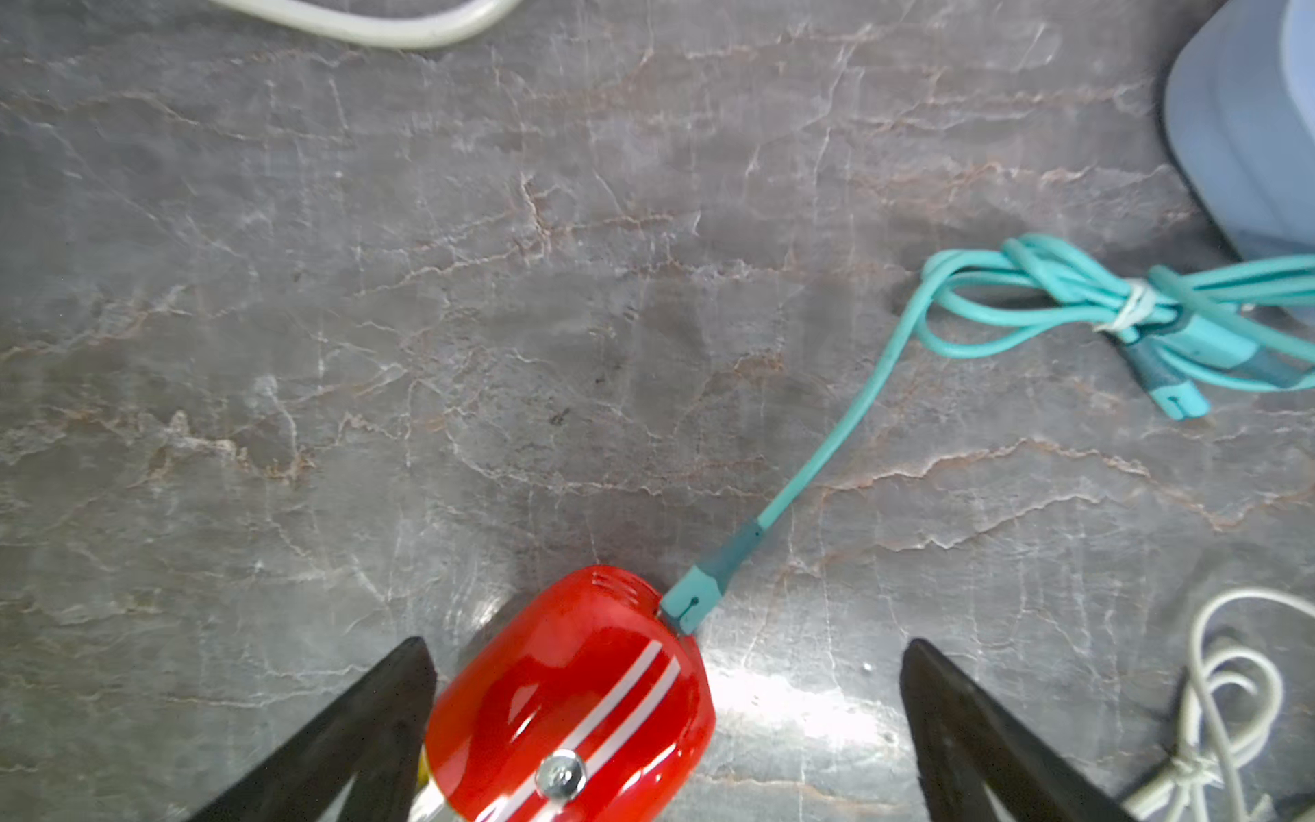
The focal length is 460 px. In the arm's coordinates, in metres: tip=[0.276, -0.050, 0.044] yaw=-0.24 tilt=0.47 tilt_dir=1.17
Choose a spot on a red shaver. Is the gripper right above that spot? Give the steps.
Red shaver: at (569, 711)
Where the gripper would land: (666, 651)
Gap right in the picture ≈ -0.020 m
Gap up in the picture ≈ -0.009 m
Picture right, in the arm's axes = (cos(yaw), sin(yaw)) = (cos(-0.24), sin(-0.24)) = (0.971, -0.238)
Picture up, in the arm's axes = (-sin(yaw), cos(yaw)) = (0.238, 0.971)
Move = gap right × picture right + gap up × picture up = -0.020 × (0.971, -0.238) + (-0.009) × (0.238, 0.971) = (-0.022, -0.004) m
Target = tip + move = (0.276, -0.050) + (-0.022, -0.004) = (0.254, -0.054) m
Distance to move = √((-0.022)² + (-0.004)²) = 0.022 m
Lined up (within 0.02 m)? 0.022 ≥ 0.02, so no
